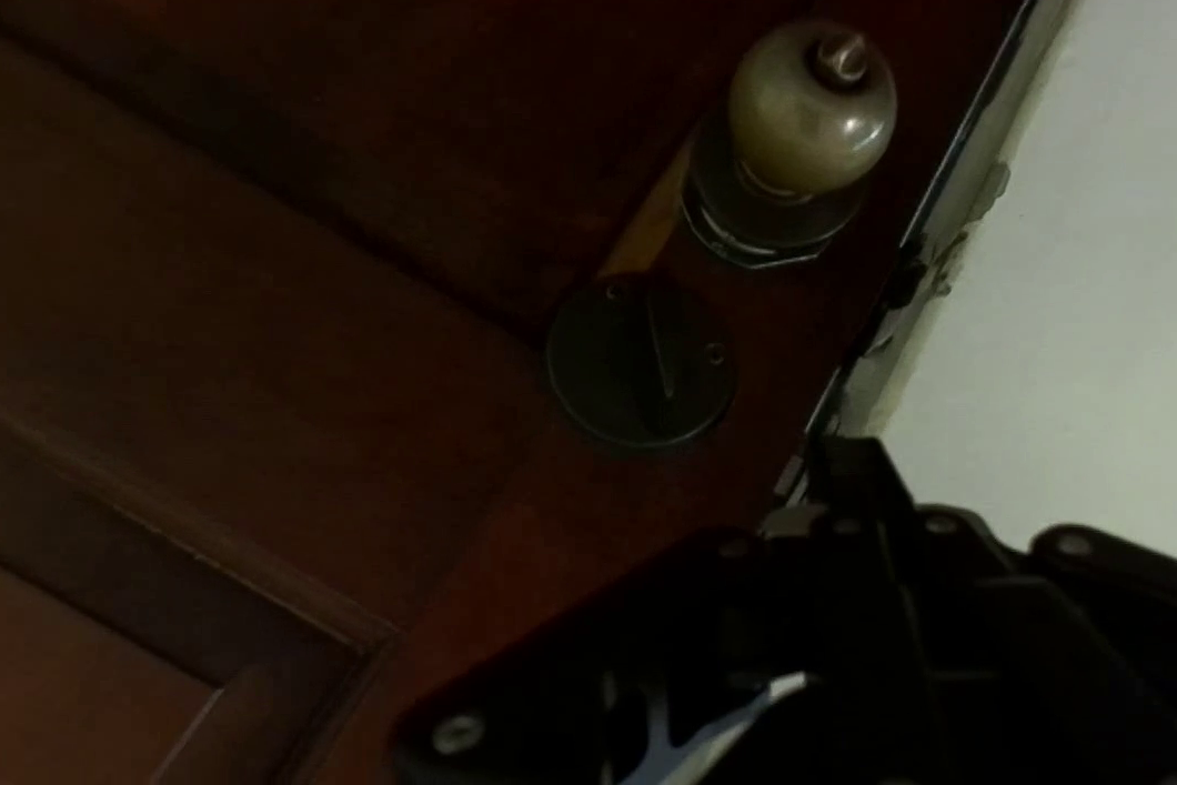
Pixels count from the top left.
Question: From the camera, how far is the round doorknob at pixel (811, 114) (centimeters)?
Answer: 24.0

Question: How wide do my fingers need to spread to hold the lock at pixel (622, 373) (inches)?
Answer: 2.3

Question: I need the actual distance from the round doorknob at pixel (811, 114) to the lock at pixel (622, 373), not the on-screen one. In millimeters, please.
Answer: 99

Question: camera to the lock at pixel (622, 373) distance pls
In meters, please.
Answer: 0.264

